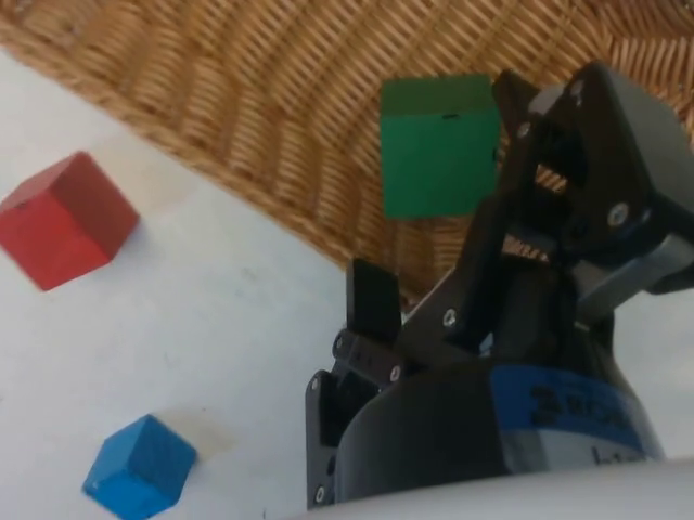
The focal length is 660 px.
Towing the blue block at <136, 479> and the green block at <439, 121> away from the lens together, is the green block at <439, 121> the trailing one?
yes
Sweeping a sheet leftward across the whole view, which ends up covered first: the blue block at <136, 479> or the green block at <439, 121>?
the green block
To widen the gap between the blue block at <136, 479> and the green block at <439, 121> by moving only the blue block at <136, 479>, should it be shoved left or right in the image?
left
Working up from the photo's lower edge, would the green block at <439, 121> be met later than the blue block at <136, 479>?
yes
